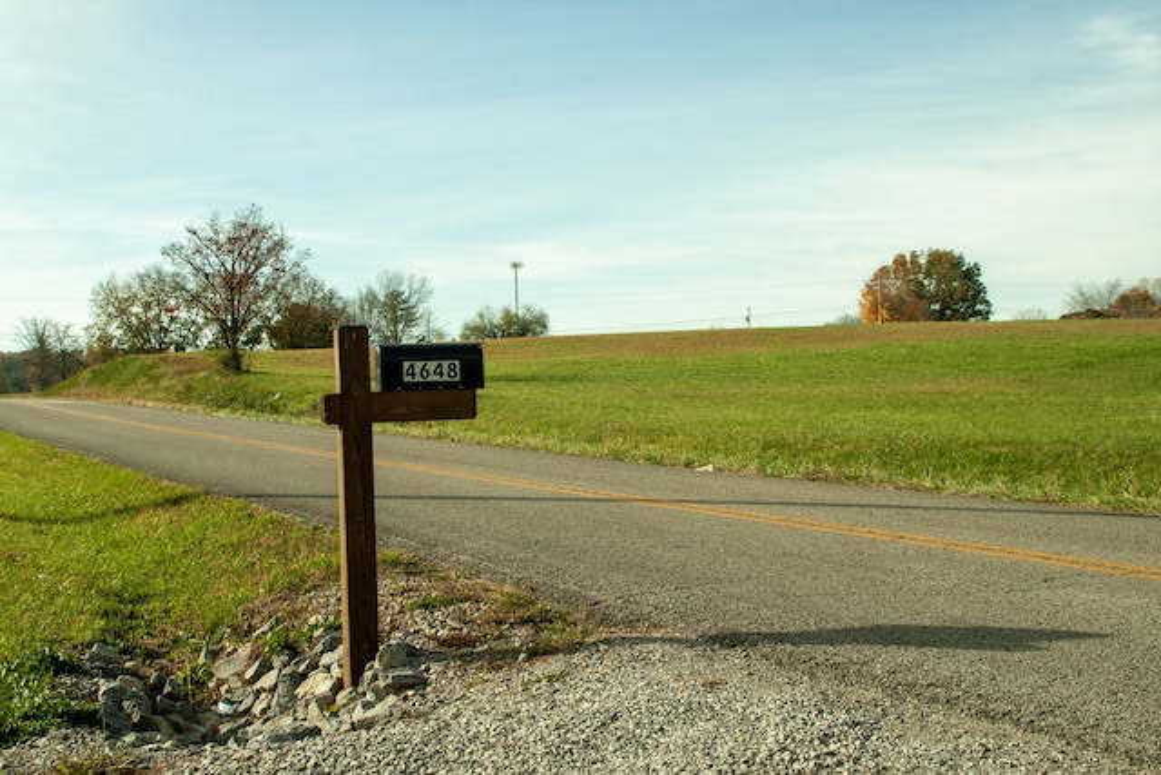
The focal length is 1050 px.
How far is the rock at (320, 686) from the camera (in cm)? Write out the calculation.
Opposite edges: (295, 691), (340, 689)
Actual size ≈ 26.1 cm
Size in pixels = sqrt((340 - 295)^2 + (691 - 689)^2) = 45 px
Distance from the camera = focal length * actual size / size in pixels = 1050 * 26.1 / 45 = 609.0 cm
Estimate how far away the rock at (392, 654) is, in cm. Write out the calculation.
Opposite edges: (375, 657), (410, 657)
Actual size ≈ 18.6 cm
Size in pixels = 410 - 375 = 35 px
Distance from the camera = focal length * actual size / size in pixels = 1050 * 18.6 / 35 = 558.0 cm
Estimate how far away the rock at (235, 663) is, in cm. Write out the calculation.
Opposite edges: (213, 677), (258, 650)
Actual size ≈ 35.4 cm
Size in pixels = sqrt((258 - 213)^2 + (677 - 650)^2) = 52 px
Distance from the camera = focal length * actual size / size in pixels = 1050 * 35.4 / 52 = 714.8 cm
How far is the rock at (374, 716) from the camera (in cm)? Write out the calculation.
Opposite edges: (350, 716), (393, 713)
Actual size ≈ 20.5 cm
Size in pixels = sqrt((393 - 350)^2 + (716 - 713)^2) = 43 px
Distance from the camera = focal length * actual size / size in pixels = 1050 * 20.5 / 43 = 500.6 cm
